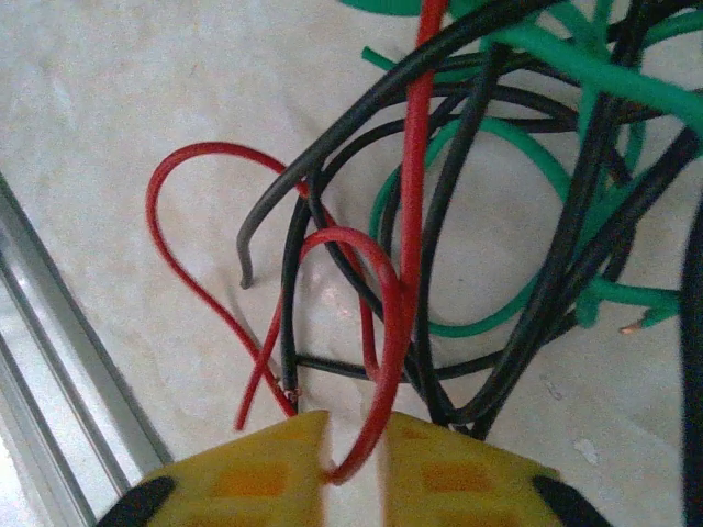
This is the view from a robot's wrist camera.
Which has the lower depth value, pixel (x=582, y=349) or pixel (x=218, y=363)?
Pixel (x=582, y=349).
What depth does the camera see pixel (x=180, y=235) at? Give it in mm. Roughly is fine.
159 millimetres.
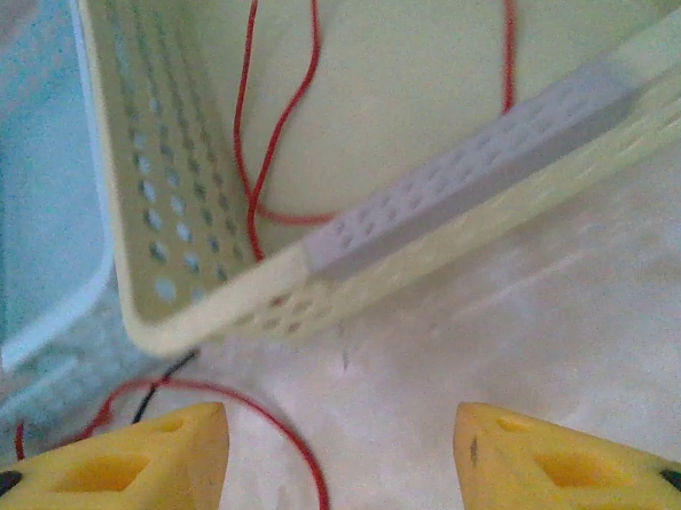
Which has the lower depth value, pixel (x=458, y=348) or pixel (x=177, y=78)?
Pixel (x=458, y=348).
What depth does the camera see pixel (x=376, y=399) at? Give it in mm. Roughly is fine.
180 millimetres.
